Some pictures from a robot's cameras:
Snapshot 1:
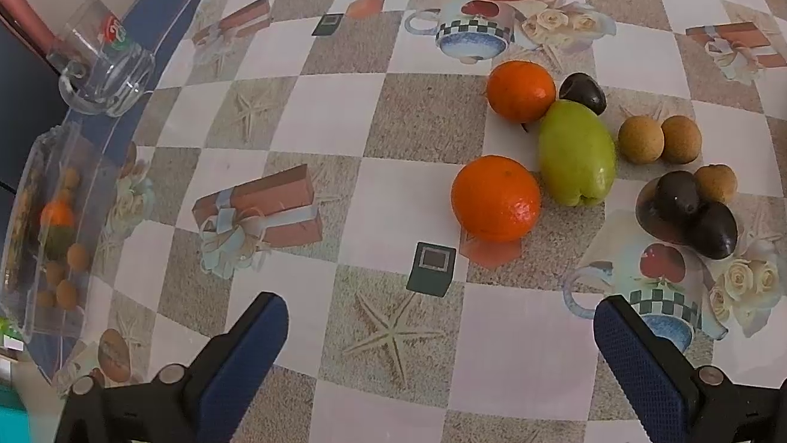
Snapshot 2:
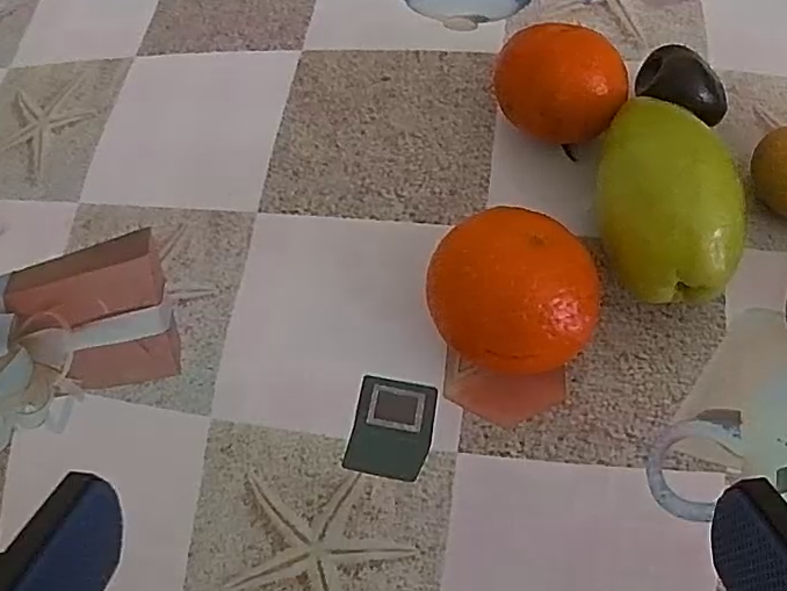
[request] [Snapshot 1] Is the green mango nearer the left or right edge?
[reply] right
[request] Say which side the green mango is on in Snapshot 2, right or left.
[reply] right
